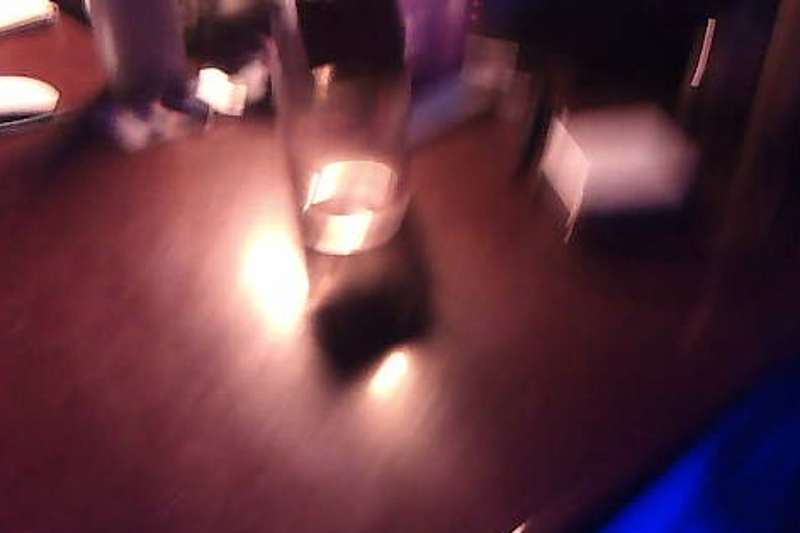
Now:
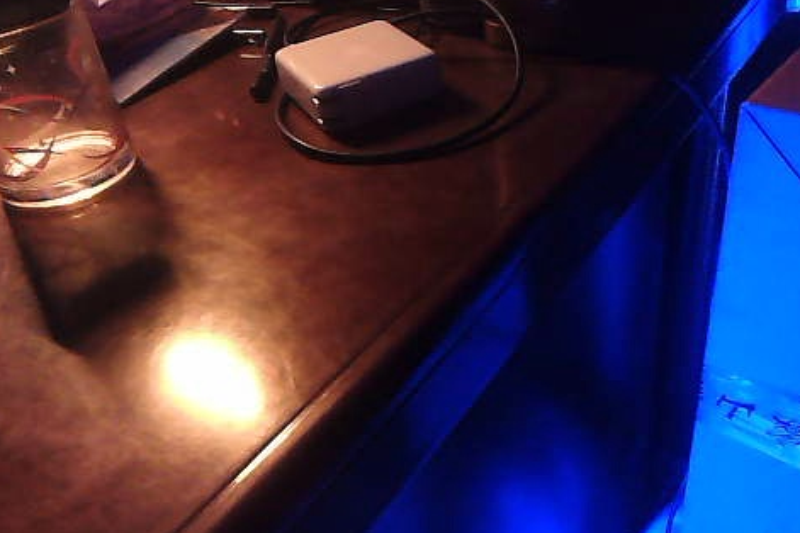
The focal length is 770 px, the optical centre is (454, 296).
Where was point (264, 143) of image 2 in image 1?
[516, 230]
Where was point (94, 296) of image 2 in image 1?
[359, 356]
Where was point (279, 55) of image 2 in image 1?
[550, 147]
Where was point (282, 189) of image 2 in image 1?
[528, 290]
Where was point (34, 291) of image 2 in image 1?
[310, 333]
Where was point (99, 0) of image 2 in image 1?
hidden
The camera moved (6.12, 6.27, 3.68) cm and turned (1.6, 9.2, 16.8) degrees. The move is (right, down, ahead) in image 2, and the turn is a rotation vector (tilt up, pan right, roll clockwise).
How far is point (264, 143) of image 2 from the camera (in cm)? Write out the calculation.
In image 1: (516, 230)
Lens distortion: small
With the camera's turn undone = (516, 230) rotated by (-1.6, -9.2, -16.8) degrees = (375, 254)
Shift in x = 375 - 264 = 111 px
Pixels from centre = 375 - 454 = -79 px
Depth = (focal length · move right - pixels from centre · move ahead) / shift = (770 · 6.12 - (-79) · 3.68) / 111 = (4712.4 - (-290.72)) / 111 = 5003.12 / 111 = 45.1 cm
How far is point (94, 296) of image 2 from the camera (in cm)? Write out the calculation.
In image 1: (359, 356)
Lens distortion: small
With the camera's turn undone = (359, 356) rotated by (-1.6, -9.2, -16.8) degrees = (257, 424)
Shift in x = 257 - 94 = 163 px
Pixels from centre = 257 - 454 = -197 px
Depth = (focal length · move right - pixels from centre · move ahead) / shift = (770 · 6.12 - (-197) · 3.68) / 163 = (4712.4 - (-724.96)) / 163 = 5437.36 / 163 = 33.4 cm
